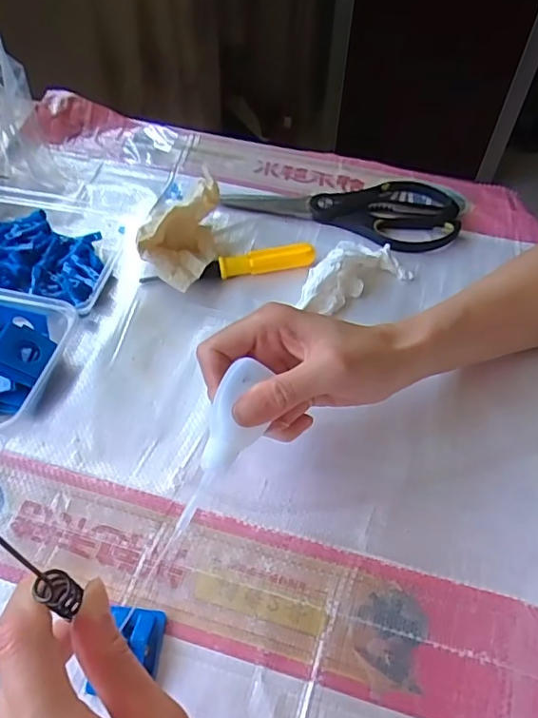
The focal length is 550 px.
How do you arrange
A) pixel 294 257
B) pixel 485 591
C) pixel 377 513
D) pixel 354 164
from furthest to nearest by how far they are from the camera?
pixel 354 164
pixel 294 257
pixel 377 513
pixel 485 591

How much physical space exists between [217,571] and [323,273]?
0.236 metres

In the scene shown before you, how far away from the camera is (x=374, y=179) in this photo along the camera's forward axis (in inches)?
22.71

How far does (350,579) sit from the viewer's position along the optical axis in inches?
12.36

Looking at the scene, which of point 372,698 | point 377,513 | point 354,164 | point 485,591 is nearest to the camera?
point 372,698

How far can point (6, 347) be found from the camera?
37.8cm

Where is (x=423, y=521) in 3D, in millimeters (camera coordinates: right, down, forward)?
(96, 102, 341)

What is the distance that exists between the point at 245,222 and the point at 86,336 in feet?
0.594

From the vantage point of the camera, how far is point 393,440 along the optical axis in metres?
0.377

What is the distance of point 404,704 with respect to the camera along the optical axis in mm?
277

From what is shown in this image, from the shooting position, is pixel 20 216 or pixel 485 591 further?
pixel 20 216

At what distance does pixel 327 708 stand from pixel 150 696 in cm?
12.5

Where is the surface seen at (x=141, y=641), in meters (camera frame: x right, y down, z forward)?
(-0.068, 0.150, 0.284)

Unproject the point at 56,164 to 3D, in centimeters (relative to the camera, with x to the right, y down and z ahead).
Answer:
(-21.3, -19.4, 56.0)

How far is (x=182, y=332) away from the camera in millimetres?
438

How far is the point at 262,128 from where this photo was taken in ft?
8.195

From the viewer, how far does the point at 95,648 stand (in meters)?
0.192

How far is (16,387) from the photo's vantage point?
0.375 m

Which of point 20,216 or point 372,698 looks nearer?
point 372,698

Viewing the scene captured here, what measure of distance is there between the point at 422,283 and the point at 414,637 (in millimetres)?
286

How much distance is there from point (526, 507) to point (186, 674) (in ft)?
0.760

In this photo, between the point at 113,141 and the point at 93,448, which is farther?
the point at 113,141

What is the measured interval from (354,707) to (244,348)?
0.645 ft
